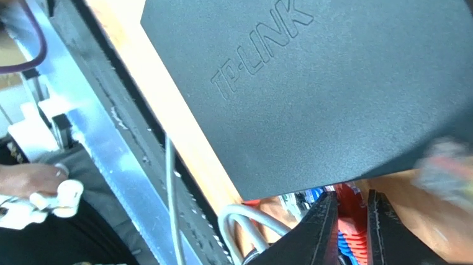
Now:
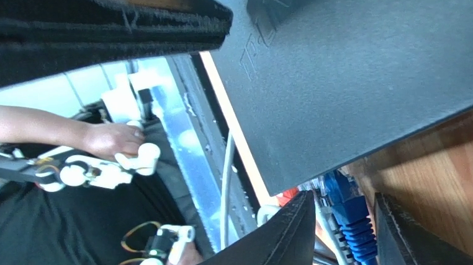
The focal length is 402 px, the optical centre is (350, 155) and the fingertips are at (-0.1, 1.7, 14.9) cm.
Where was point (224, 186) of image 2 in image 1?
[170, 196]
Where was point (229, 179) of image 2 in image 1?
[174, 187]
